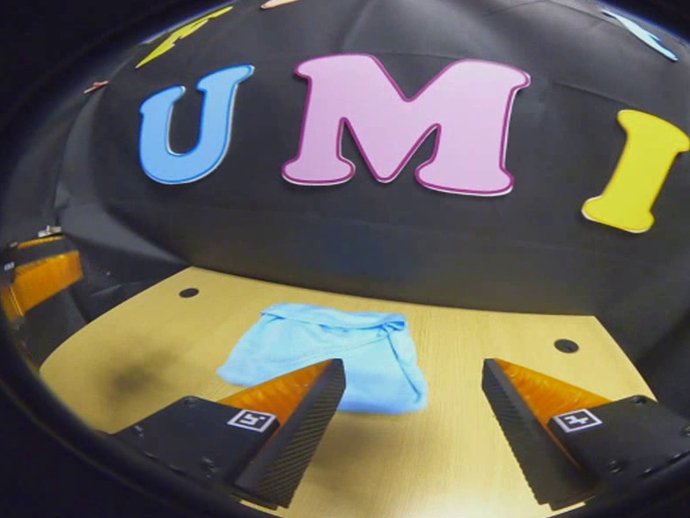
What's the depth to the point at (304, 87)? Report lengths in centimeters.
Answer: about 31.4 cm
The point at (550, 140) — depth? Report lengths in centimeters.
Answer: about 26.0 cm
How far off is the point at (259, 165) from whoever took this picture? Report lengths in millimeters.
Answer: about 419 mm
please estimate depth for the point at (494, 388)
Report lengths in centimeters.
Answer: about 10.2 cm
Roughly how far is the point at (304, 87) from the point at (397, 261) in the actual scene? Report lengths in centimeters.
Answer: about 38.9 cm
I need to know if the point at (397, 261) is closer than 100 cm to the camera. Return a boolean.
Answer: true
